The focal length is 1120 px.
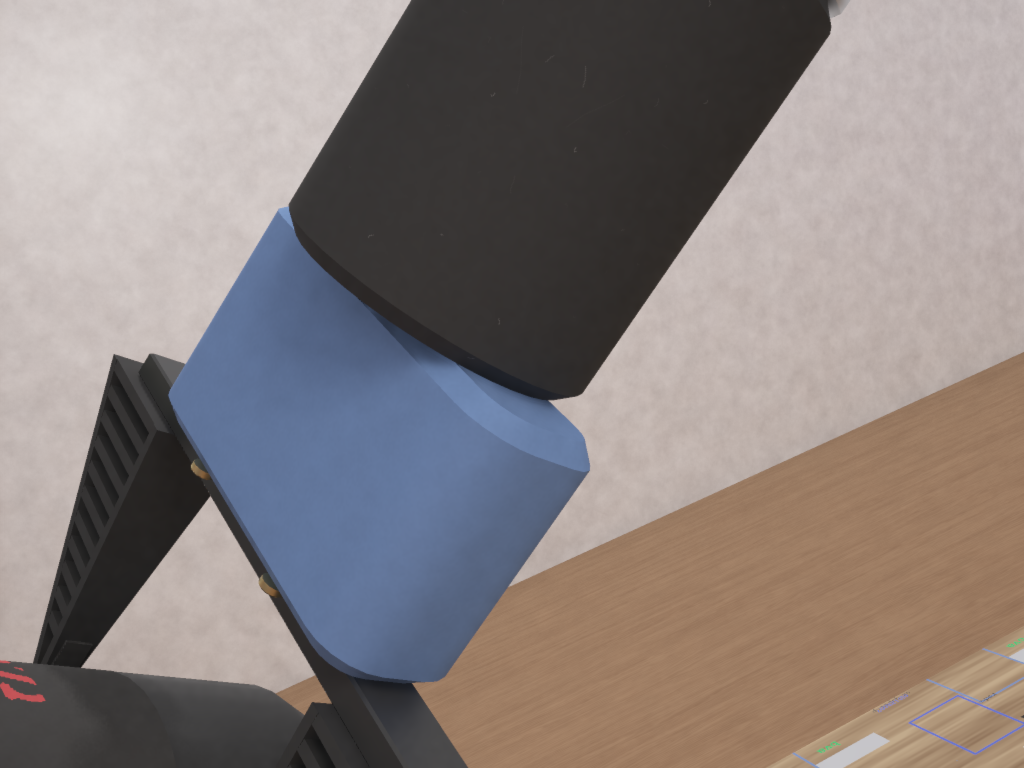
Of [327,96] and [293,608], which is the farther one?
[327,96]

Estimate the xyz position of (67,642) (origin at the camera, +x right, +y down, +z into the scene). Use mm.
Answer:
(-96, 56, 241)

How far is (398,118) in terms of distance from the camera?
167mm

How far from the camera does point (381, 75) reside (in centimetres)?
17.3

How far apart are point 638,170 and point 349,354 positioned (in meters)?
0.06

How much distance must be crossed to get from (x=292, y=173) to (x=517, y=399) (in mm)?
3130

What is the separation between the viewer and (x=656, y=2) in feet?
0.51

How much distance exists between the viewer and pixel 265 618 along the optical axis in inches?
126.21

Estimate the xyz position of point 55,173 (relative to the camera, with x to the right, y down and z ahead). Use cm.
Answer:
(-119.3, -55.0, 292.7)

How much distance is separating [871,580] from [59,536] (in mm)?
2110

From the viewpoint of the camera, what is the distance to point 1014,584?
8.459 feet

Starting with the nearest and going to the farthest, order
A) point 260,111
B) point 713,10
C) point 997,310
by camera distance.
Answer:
point 713,10, point 260,111, point 997,310

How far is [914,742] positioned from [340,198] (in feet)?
1.90

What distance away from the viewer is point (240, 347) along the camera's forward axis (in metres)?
0.21

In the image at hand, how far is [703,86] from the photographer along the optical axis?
162 millimetres

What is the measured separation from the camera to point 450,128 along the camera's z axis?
16.3cm

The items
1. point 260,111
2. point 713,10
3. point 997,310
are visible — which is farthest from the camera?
point 997,310

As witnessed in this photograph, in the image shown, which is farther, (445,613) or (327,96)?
(327,96)

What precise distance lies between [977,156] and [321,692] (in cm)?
308.7

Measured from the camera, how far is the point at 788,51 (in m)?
0.17

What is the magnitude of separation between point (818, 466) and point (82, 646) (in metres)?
3.72

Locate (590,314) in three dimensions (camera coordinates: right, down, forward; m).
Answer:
(0.012, -0.011, 0.174)

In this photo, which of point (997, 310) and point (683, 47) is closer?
point (683, 47)
